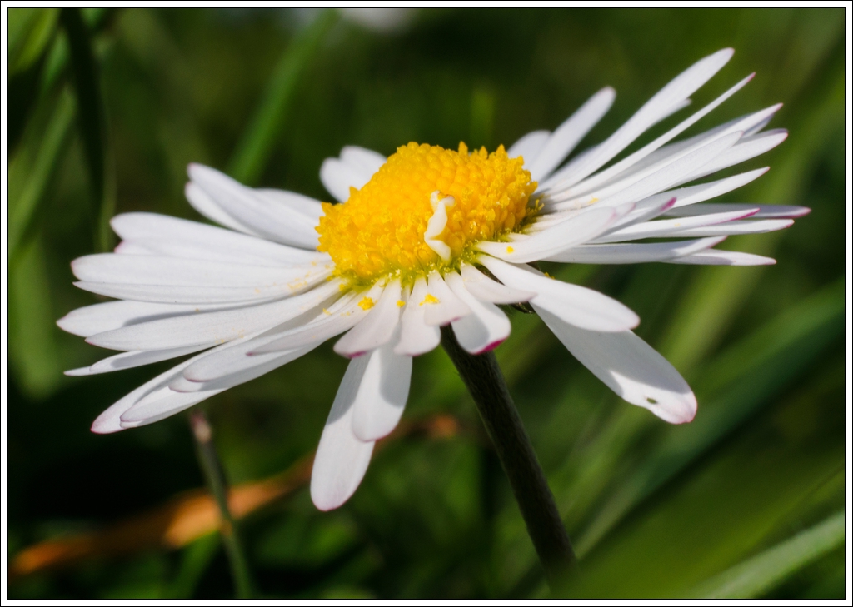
How much length does the daisy flower have (mm)? Use a full sentence. -> Tip to tip, the daisy flower measures about 23 mm.
